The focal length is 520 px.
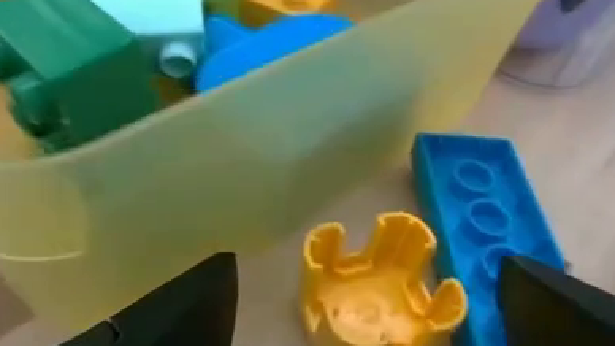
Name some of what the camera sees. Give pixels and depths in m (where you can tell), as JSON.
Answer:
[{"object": "long flat blue block", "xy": [495, 257]}, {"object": "small yellow block", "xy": [374, 296], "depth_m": 0.124}]

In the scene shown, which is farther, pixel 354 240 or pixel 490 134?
pixel 490 134

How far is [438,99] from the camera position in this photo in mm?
157

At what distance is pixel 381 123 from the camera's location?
13.8cm

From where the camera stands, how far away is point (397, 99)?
135 millimetres

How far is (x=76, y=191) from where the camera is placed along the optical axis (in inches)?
2.90

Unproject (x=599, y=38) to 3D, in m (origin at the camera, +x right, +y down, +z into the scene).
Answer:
(0.146, -0.067, 0.252)

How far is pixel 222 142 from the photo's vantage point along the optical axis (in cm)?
9.0

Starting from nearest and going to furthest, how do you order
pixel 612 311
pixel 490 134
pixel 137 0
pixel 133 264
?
pixel 612 311 < pixel 133 264 < pixel 137 0 < pixel 490 134

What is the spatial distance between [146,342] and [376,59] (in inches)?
2.88

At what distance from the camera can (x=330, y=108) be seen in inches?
4.40

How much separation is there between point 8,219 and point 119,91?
0.042 metres

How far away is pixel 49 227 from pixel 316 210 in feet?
0.279

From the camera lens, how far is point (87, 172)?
0.235 ft

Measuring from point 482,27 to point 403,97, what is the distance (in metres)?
0.032

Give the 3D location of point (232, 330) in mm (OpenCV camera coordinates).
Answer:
(-14, 30, 99)

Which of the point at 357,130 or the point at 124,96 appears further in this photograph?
the point at 357,130

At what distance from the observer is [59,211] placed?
0.075m
